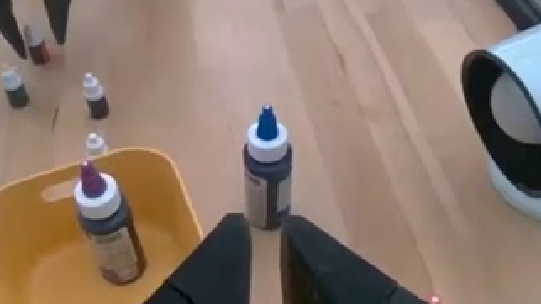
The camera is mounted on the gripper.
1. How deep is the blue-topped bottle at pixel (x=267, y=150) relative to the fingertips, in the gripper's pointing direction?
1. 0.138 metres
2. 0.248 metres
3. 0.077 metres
2
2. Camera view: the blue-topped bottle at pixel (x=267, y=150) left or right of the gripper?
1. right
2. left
1
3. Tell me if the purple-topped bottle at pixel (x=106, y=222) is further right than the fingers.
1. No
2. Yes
1
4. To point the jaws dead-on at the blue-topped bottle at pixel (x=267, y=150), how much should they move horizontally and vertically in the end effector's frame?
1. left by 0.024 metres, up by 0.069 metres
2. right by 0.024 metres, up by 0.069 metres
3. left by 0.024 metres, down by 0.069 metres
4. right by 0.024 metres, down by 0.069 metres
4
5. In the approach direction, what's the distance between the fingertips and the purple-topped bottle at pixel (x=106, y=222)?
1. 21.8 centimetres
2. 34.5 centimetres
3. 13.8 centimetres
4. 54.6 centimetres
1
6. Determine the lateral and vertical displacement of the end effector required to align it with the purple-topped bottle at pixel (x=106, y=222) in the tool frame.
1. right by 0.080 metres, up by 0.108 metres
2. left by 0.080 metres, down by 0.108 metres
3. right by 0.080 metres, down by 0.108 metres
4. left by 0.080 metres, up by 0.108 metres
2
